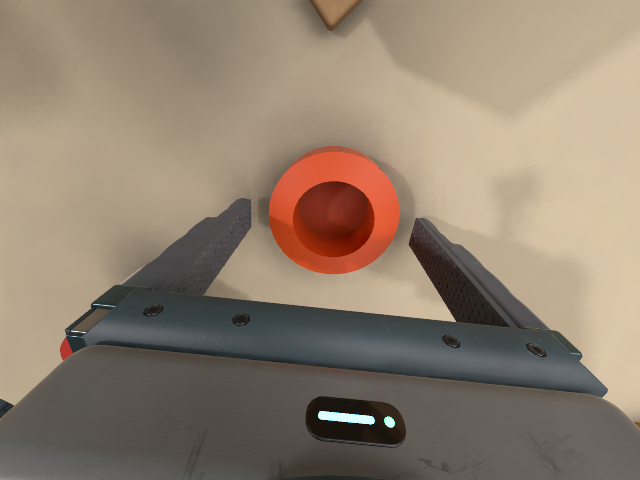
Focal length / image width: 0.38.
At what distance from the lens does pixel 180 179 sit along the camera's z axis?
0.21 meters

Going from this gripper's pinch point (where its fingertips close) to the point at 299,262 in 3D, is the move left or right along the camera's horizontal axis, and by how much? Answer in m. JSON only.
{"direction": "left", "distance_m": 0.026}

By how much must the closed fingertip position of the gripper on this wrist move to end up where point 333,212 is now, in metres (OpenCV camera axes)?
(0.002, -0.009, 0.013)

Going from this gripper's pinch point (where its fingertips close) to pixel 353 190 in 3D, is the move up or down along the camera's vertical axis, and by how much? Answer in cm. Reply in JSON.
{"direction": "up", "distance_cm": 2.6}

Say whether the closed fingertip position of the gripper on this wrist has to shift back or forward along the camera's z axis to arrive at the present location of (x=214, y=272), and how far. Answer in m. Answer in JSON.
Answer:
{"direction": "back", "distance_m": 0.067}

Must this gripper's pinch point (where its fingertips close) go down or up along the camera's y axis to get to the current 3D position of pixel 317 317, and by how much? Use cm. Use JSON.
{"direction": "down", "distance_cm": 3.7}

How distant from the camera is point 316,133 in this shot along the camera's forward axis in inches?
7.65

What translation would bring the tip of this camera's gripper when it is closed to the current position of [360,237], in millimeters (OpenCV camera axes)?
(22, 12, -3)

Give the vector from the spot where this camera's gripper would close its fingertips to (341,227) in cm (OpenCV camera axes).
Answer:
(0.9, 0.3, 1.9)

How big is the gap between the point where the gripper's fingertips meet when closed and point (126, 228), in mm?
187

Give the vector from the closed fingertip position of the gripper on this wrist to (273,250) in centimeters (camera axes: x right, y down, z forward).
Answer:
(-5.3, 2.4, 3.2)

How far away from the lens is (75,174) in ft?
0.70

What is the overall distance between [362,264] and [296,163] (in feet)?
0.30

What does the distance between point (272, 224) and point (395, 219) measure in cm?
8.9

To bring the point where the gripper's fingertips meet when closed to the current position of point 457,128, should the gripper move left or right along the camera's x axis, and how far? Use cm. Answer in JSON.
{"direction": "right", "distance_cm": 9.1}

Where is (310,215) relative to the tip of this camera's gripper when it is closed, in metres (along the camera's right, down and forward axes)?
(-0.018, -0.007, 0.015)

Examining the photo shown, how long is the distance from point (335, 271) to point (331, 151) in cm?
9.1

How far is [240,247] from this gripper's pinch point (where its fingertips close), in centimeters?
9.1

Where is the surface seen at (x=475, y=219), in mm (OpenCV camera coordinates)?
(132, -17, 219)

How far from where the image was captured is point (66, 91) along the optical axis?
0.617 ft
